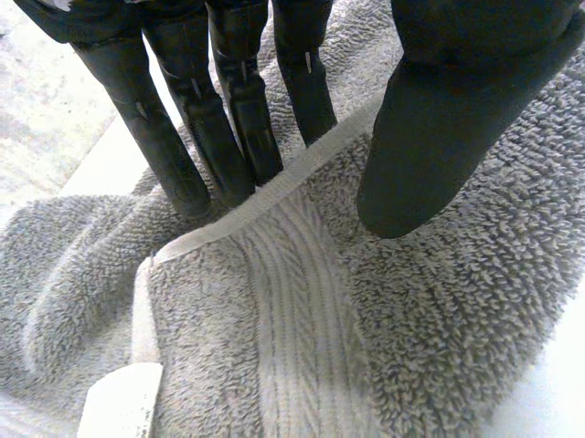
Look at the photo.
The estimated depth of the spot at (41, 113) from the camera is 510 millimeters.
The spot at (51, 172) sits 518 millimeters from the camera.
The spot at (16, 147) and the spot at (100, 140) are 109 millimeters apart.
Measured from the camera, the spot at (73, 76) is 542 millimeters away.
